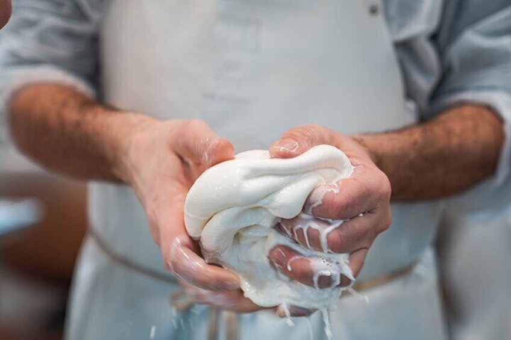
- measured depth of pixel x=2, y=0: 58.8 cm
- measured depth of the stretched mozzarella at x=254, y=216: 66.0 cm
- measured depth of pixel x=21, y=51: 95.0 cm
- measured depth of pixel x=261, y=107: 79.6 cm
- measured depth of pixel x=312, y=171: 64.2 cm
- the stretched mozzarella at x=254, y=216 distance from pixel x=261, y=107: 16.5 cm
